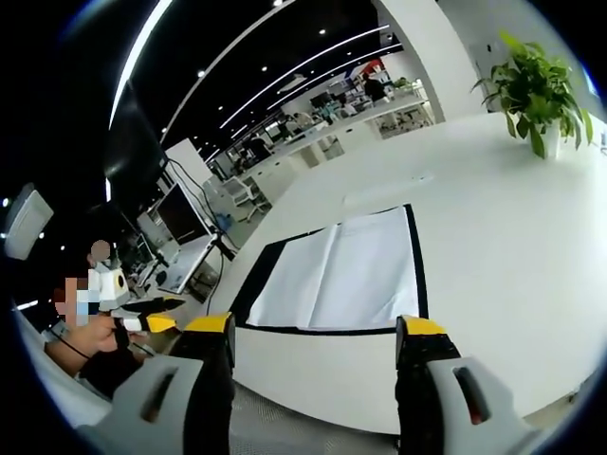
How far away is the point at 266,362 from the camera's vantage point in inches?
12.15

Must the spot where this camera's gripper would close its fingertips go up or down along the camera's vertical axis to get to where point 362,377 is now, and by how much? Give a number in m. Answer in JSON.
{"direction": "down", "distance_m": 0.138}

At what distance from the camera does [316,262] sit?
46.2 cm

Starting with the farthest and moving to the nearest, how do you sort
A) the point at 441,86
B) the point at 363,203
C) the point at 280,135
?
1. the point at 280,135
2. the point at 441,86
3. the point at 363,203

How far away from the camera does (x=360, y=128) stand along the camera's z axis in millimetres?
2146

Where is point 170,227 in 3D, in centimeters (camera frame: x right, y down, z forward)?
(-65.4, -1.9, 76.0)

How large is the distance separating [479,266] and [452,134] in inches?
27.90

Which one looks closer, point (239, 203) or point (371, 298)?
point (371, 298)

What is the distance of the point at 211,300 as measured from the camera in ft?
1.950

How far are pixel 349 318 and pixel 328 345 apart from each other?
0.187 feet

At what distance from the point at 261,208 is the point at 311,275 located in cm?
324.3

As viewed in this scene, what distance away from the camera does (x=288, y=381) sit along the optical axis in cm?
25.8

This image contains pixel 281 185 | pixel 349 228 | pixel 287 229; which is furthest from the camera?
pixel 281 185

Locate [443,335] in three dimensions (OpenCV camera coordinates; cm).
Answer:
(8.7, 6.8, 9.8)

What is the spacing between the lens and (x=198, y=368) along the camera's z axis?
7.3cm

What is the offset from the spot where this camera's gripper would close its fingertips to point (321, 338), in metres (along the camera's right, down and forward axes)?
(0.012, 0.118, 0.177)

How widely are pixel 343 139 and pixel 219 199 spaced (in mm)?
2663

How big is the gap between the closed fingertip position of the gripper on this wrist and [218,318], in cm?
7.4

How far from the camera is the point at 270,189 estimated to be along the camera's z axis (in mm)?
3035

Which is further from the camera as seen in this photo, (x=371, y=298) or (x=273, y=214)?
(x=273, y=214)

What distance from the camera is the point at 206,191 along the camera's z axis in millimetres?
3719

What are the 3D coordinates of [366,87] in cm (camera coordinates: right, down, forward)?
(123.2, -324.9, 353.0)

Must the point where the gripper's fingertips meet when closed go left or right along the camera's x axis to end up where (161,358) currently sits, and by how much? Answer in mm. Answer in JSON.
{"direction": "left", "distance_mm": 87}

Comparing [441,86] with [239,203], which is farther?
[239,203]

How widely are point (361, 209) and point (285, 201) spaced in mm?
508

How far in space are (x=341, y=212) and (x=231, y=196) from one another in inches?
129.31

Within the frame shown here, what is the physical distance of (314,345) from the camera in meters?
0.298
